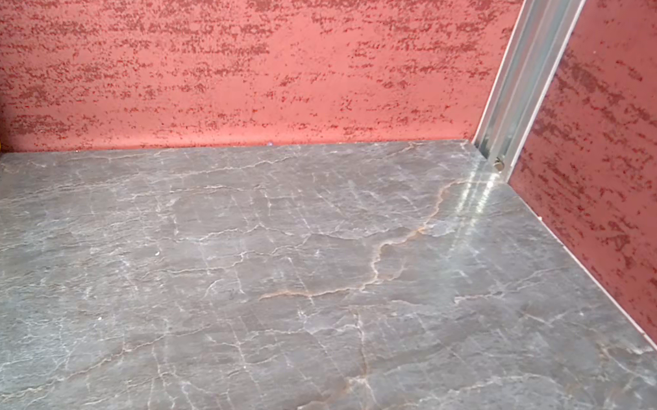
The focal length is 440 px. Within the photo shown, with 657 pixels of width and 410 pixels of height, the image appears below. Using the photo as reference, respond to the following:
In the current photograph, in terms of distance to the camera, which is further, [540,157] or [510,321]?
[540,157]

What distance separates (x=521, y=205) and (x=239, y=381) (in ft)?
0.906

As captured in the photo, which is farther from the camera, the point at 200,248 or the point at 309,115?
the point at 309,115

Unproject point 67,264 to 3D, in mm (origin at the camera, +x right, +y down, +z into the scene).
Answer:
(-177, 36, 267)

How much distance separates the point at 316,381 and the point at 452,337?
90 millimetres

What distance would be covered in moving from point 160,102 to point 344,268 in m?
0.243

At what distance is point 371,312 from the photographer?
0.276m

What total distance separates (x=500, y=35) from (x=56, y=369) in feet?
1.519

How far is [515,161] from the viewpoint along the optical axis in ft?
1.658

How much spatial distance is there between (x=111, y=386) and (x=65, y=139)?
0.947 ft

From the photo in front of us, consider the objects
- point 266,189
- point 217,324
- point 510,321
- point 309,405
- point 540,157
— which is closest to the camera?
point 309,405

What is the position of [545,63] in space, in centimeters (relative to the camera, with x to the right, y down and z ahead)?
(19.0, -11.5, 46.2)

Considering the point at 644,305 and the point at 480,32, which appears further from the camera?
the point at 480,32

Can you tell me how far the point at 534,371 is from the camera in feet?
0.852

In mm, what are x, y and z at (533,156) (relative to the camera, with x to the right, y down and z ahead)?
(195, -40, 486)

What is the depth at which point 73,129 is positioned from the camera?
0.400 metres

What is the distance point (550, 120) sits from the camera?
468mm

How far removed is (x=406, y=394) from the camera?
0.233 meters

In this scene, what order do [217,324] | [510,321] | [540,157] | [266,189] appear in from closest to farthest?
[217,324], [510,321], [266,189], [540,157]

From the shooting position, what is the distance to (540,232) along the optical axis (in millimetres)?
367

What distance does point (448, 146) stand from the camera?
1.515 feet

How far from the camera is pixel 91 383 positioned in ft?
0.664
